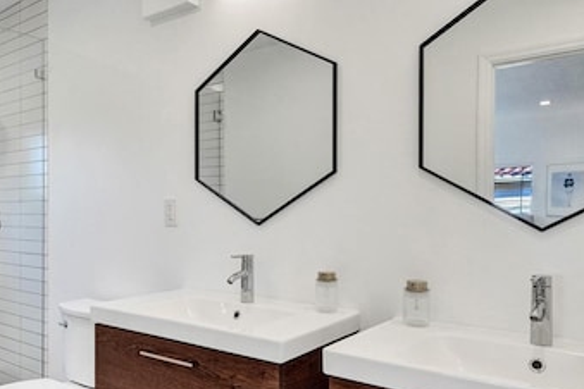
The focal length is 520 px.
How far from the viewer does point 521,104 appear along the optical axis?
152cm

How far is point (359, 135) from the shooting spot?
69.3 inches

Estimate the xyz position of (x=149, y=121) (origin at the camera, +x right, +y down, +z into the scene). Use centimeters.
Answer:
(-65, -33, 229)

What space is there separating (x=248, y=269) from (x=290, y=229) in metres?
0.21

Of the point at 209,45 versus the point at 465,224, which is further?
the point at 209,45

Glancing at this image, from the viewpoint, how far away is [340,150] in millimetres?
1795

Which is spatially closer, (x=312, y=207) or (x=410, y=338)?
(x=410, y=338)

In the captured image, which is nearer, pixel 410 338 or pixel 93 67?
pixel 410 338

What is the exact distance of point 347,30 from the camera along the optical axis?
1794mm

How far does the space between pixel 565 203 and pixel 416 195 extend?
388mm

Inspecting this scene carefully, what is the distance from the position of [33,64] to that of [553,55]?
259 cm

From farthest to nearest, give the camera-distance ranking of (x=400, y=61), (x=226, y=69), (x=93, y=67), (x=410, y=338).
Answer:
(x=93, y=67) > (x=226, y=69) > (x=400, y=61) > (x=410, y=338)

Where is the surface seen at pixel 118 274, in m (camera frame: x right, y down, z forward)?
(-0.83, 0.38, 2.39)

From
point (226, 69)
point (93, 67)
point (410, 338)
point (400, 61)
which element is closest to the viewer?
point (410, 338)

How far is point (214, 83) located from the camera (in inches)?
82.7

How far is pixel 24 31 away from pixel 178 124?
1.44 m

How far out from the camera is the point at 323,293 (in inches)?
67.4

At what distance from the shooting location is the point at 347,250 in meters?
1.76

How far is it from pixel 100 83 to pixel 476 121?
5.75 feet

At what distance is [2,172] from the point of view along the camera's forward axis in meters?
2.99

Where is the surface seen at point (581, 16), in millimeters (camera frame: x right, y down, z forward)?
(730, -453, 1450)

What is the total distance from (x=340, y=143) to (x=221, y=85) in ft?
1.94

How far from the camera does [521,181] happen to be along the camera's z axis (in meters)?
1.51
